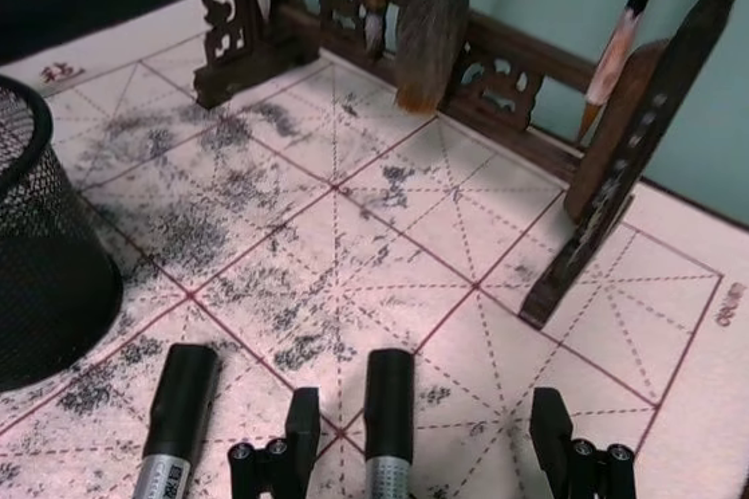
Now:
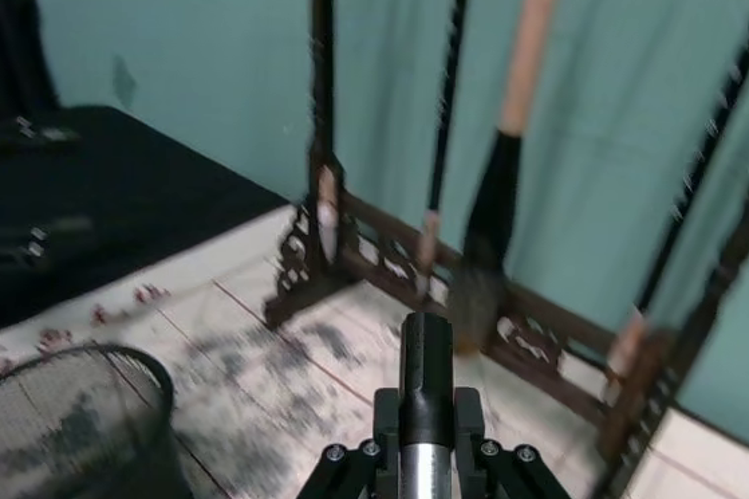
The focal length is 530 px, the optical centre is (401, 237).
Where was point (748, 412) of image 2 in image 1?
[728, 192]
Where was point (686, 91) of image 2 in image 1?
out of view
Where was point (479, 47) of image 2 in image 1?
out of view
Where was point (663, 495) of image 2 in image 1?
[632, 263]
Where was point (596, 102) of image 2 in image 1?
out of view
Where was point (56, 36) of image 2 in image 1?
out of view
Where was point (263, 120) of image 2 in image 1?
out of view
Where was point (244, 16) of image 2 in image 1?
out of view
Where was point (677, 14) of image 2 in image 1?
out of view
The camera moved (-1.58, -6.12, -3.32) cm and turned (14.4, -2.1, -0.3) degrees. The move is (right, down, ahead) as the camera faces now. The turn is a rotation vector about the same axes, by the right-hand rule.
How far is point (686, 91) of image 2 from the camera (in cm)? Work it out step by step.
Same point in image 1: out of view, so can't triangulate
Estimated depth ≈ 29.2 cm
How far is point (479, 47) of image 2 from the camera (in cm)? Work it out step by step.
Same point in image 1: out of view, so can't triangulate
Estimated depth ≈ 35.3 cm
